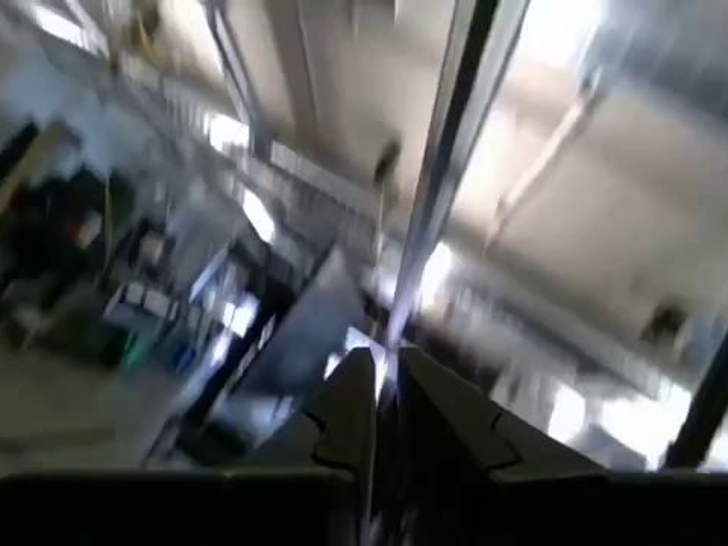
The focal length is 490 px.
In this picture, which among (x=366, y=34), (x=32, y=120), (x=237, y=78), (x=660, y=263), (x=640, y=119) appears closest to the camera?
(x=640, y=119)

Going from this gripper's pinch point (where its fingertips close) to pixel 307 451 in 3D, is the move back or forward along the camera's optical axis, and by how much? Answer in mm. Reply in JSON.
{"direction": "back", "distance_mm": 48}

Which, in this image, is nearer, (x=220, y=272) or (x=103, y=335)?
(x=103, y=335)

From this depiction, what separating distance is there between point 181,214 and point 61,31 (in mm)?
1369

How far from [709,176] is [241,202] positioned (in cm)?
274.7

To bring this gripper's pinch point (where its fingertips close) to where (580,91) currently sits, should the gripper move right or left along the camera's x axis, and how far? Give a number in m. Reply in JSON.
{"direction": "right", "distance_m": 0.733}

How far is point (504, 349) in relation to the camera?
10.900 feet

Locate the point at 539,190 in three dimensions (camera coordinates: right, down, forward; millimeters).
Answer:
(783, -371, 2250)

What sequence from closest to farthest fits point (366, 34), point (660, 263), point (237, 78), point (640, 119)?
point (640, 119) → point (366, 34) → point (660, 263) → point (237, 78)

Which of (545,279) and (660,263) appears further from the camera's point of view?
(545,279)

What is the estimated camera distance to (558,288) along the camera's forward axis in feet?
9.299

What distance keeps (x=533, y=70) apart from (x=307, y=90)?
1183mm

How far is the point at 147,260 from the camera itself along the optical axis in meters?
3.480

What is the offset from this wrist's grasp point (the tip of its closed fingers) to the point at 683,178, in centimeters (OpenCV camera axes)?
(112.7, -35.7, 168.6)

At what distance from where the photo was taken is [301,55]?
7.540 ft

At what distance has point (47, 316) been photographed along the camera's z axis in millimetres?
3161

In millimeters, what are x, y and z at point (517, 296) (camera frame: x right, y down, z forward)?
(854, 132, 2789)

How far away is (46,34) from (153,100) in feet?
3.365

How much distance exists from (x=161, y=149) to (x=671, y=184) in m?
3.215

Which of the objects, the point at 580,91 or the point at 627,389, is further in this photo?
the point at 627,389

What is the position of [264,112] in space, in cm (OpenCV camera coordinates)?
(-59.4, -95.1, 289.9)

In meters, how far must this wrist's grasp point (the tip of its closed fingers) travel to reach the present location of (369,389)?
0.026

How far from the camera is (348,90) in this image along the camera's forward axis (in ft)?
7.672

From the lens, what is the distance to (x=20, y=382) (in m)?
2.762

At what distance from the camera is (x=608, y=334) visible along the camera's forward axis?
2.792m

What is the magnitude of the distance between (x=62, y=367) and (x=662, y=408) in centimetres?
370.6

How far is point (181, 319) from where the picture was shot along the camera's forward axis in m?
3.580
